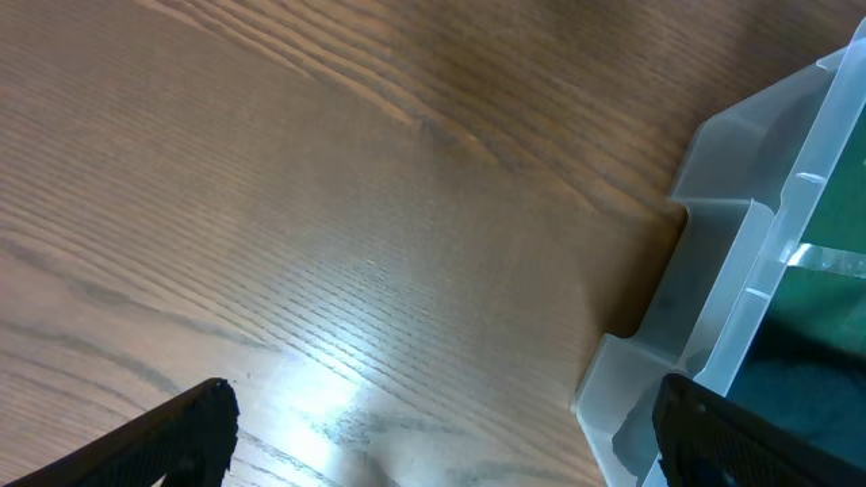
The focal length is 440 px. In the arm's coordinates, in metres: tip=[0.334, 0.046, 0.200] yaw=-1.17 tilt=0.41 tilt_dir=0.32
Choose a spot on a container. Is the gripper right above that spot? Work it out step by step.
Container: at (765, 150)
Going straight down, the gripper lands at: (421, 278)
Offset right in the image ≈ 0.188 m
Offset up in the image ≈ 0.082 m
Image right, in the arm's axes = (cos(yaw), sin(yaw)) = (cos(-1.17), sin(-1.17)) = (0.390, -0.921)
Image up, in the arm's axes = (-sin(yaw), cos(yaw)) = (0.921, 0.390)
Move = offset right × image right + offset up × image up = 0.188 × (0.390, -0.921) + 0.082 × (0.921, 0.390) = (0.149, -0.141) m
New position = tip + move = (0.334, 0.046) + (0.149, -0.141) = (0.483, -0.095) m
Distance to move = √(0.149² + (-0.141)²) = 0.205 m
Lined up (within 0.02 m)? 0.205 ≥ 0.02, so no
